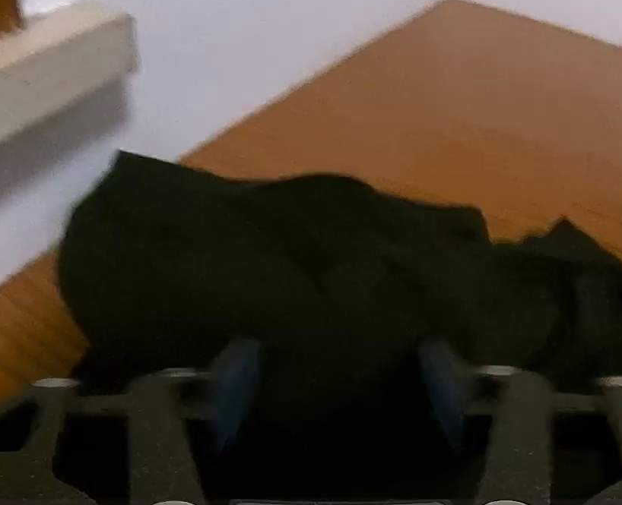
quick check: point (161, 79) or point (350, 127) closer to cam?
point (161, 79)

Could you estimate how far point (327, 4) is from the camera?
41.9 cm

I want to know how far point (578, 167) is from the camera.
36.4 cm

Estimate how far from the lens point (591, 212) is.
32.6 cm

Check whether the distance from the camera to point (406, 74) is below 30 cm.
no

